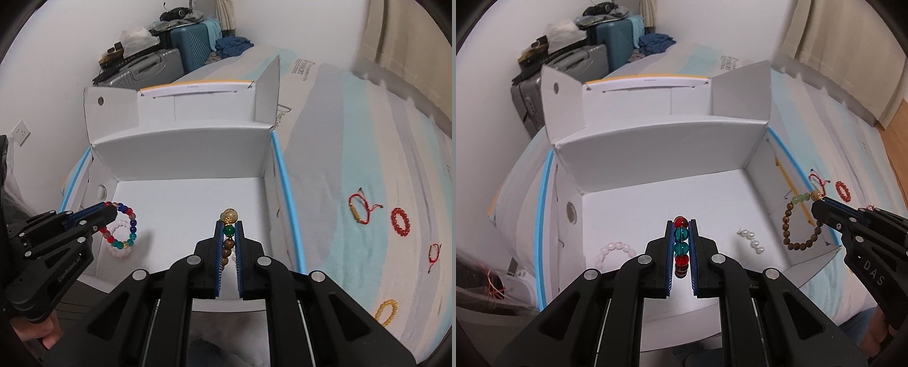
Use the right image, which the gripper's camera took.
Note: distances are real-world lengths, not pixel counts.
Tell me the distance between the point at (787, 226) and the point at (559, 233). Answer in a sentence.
The point at (787, 226) and the point at (559, 233) sit about 0.266 metres from each other.
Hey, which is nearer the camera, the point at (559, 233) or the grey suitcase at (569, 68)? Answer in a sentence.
From the camera's viewpoint, the closer of the point at (559, 233) and the grey suitcase at (569, 68) is the point at (559, 233).
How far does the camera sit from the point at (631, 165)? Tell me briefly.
The depth at the point at (631, 165) is 0.257 metres.
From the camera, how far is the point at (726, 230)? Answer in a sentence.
Relative to the camera, the point at (726, 230) sits at a depth of 0.271 metres.
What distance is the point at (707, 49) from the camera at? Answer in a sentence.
The z-distance from the camera to the point at (707, 49) is 0.845 metres.
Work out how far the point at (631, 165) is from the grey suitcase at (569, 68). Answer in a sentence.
A straight line from the point at (631, 165) to the grey suitcase at (569, 68) would be 0.596 metres long.
